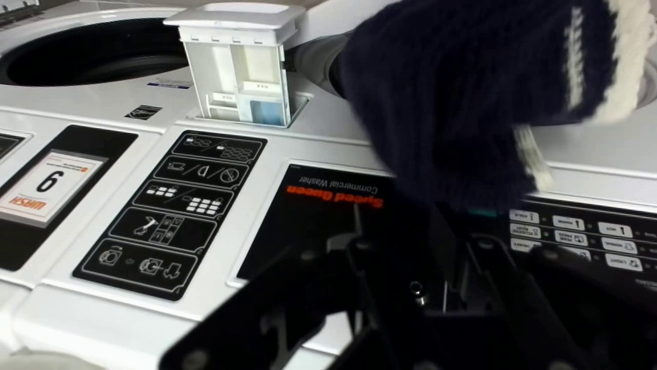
The longest visible dimension of the printed panel is 19.6 cm.
